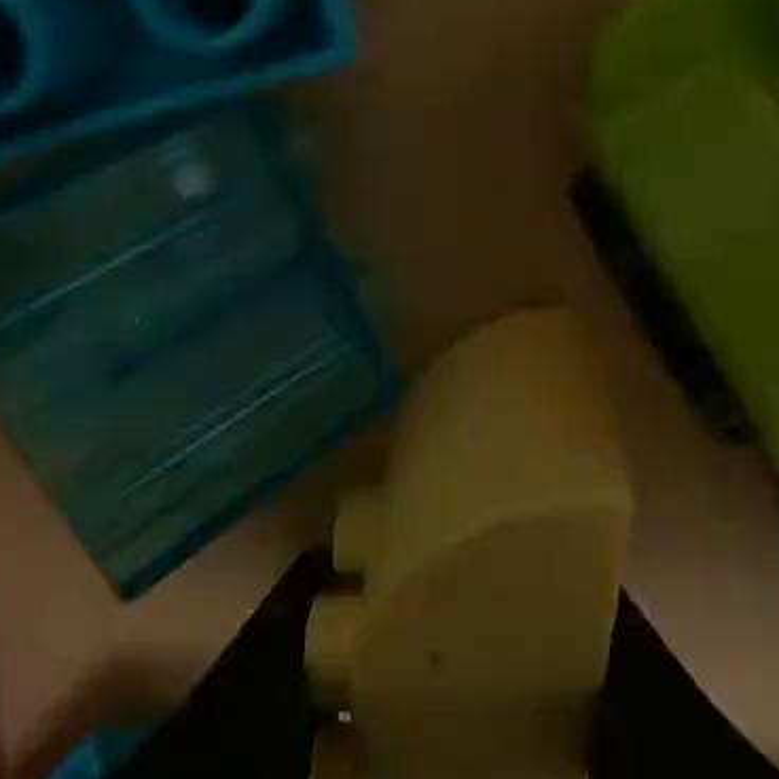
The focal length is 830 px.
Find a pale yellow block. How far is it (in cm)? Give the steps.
Location: (468, 659)
Edges: (340, 525), (620, 575)
Apparent size = sqrt((620 - 340)^2 + (575 - 525)^2) = 284 px
Physical size ≈ 2.5 cm
Distance = focal length * physical size / apparent size = 830 * 2.5 / 284 = 7.3 cm
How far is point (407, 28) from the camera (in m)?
0.075
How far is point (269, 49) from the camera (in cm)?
6.0
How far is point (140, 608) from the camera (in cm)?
10.1
